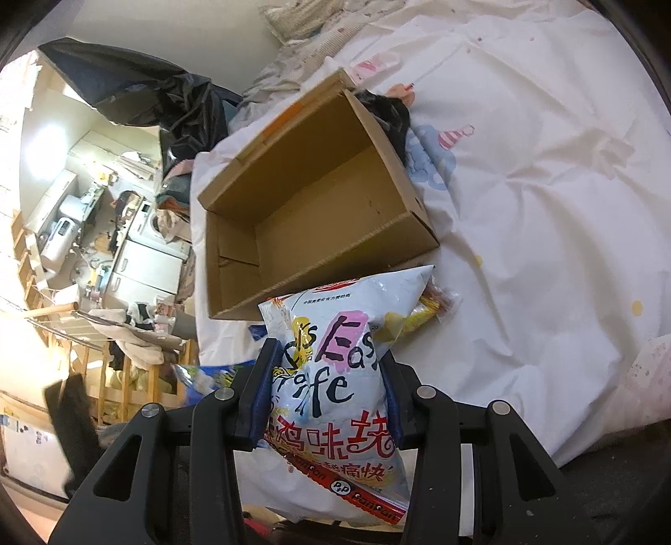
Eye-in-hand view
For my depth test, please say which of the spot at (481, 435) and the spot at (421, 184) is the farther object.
Of the spot at (481, 435) and the spot at (421, 184), the one with the larger depth is the spot at (421, 184).
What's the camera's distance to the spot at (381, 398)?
In this image, the depth of the spot at (381, 398) is roughly 8.1 cm.
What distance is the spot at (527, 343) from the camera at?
Seen from the camera, the spot at (527, 343) lies at a depth of 14.8 cm.
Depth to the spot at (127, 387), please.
Seen from the camera, the spot at (127, 387) lies at a depth of 130.5 cm.
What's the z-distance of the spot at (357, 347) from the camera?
The distance from the camera to the spot at (357, 347) is 9.0 cm.
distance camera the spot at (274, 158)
Relative to the camera, the spot at (274, 158) sits at a depth of 31.4 cm.
